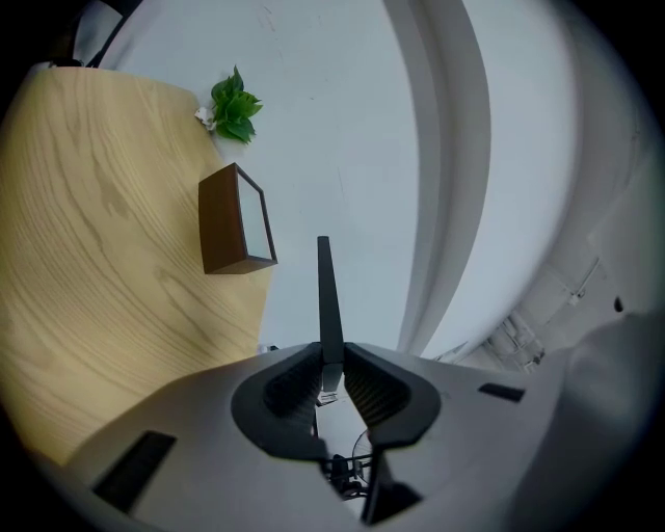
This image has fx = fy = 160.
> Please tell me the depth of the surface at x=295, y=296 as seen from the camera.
Approximately 721 millimetres.
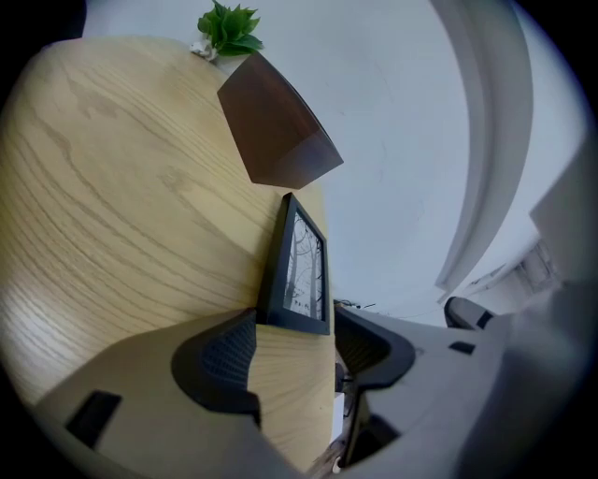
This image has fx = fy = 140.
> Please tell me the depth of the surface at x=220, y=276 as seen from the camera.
Approximately 97 millimetres.
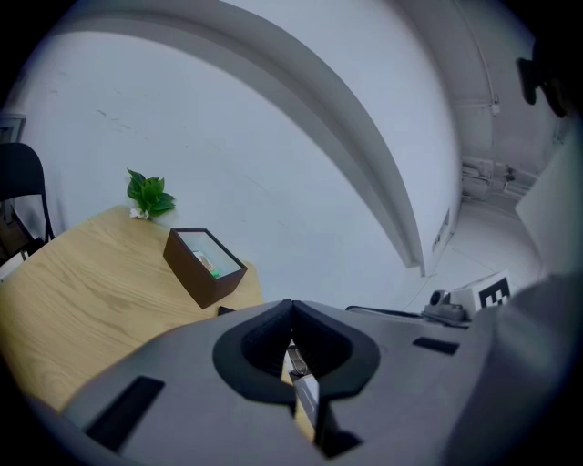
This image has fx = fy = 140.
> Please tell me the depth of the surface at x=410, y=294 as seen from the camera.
Approximately 1625 millimetres.
